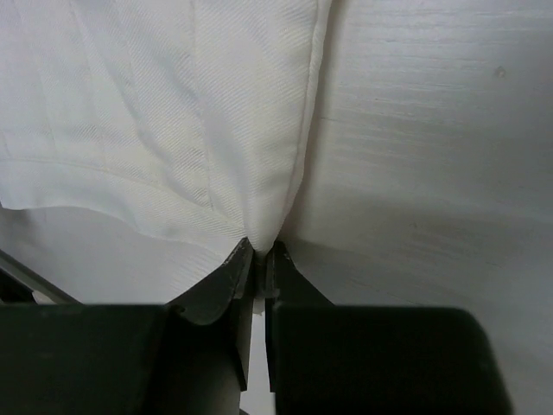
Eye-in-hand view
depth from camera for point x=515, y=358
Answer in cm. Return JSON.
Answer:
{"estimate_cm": 11.2}
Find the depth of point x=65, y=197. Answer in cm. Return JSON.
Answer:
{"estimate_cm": 24.3}
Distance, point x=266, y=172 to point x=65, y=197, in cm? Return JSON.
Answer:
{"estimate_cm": 19.0}
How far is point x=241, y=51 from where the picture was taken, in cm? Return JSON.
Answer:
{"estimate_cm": 11.3}
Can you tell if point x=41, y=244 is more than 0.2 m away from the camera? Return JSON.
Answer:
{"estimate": true}
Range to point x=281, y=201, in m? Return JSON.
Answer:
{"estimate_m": 0.130}
